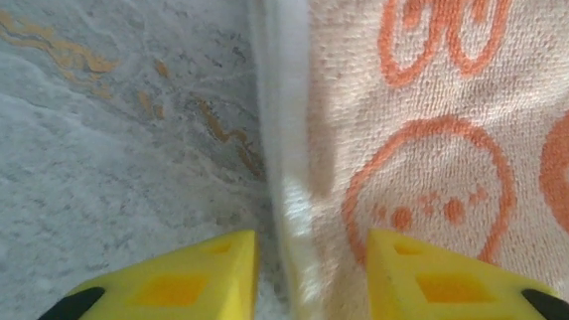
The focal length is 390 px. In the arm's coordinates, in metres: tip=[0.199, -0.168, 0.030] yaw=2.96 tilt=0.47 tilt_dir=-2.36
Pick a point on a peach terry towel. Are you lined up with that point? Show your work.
Peach terry towel: at (437, 54)
Where the gripper would land: (306, 242)
Error right in the picture ≈ 0.033 m
Error up in the picture ≈ 0.047 m
Picture right, in the arm's axes = (cos(yaw), sin(yaw)) = (cos(2.96), sin(2.96)) = (-0.984, 0.181)
Picture up, in the arm's axes = (-sin(yaw), cos(yaw)) = (-0.181, -0.984)
Move = error right × picture right + error up × picture up = 0.033 × (-0.984, 0.181) + 0.047 × (-0.181, -0.984) = (-0.041, -0.040) m
Goal = tip + move = (0.199, -0.168) + (-0.041, -0.040) = (0.158, -0.208) m
Length of the move = √((-0.041)² + (-0.040)²) = 0.057 m
Lined up (within 0.02 m)? 0.057 ≥ 0.02, so no
